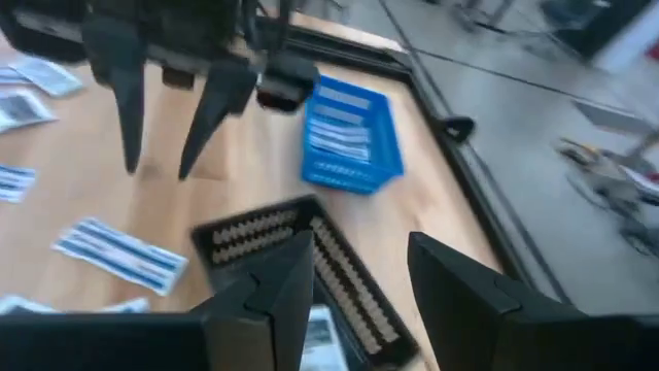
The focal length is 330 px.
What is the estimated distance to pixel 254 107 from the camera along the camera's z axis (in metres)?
0.434

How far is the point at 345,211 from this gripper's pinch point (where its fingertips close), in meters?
0.266

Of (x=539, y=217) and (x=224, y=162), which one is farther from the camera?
(x=539, y=217)

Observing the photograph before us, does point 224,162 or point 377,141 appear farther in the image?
point 377,141

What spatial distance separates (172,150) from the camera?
1.129ft

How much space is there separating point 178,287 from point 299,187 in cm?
16.1

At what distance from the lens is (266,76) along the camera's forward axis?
230 mm

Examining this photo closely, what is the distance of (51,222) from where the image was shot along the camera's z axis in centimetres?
25.9

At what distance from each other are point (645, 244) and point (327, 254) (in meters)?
3.222

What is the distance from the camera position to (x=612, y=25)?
4652 mm

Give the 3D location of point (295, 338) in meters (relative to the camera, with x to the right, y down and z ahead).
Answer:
(-0.008, 0.035, 0.077)

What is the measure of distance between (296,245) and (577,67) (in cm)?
649.4

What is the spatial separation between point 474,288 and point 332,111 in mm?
414

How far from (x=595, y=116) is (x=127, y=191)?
492.5 cm

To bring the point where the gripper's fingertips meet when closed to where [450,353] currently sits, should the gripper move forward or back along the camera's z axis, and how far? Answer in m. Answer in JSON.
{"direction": "back", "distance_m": 0.032}

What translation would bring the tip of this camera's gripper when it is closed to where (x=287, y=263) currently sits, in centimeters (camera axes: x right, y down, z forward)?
(-2.1, 0.0, -2.9)

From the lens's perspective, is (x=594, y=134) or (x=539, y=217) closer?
(x=539, y=217)

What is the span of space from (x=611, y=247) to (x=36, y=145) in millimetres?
3012

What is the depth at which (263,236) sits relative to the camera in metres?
0.280

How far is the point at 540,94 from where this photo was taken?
377.3cm

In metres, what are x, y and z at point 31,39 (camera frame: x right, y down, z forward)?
(-0.182, -0.089, 0.203)

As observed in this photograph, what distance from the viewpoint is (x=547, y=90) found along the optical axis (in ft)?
13.111

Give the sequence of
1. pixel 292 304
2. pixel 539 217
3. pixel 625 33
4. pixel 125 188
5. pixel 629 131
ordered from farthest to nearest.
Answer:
1. pixel 625 33
2. pixel 629 131
3. pixel 539 217
4. pixel 125 188
5. pixel 292 304

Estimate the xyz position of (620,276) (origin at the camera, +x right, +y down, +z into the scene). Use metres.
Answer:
(1.858, 0.580, 2.121)

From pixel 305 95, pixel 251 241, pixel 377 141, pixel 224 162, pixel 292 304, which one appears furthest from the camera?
pixel 377 141

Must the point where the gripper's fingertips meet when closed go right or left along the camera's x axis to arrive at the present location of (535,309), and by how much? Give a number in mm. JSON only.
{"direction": "right", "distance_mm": 26}

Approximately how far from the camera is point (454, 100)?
9.561ft
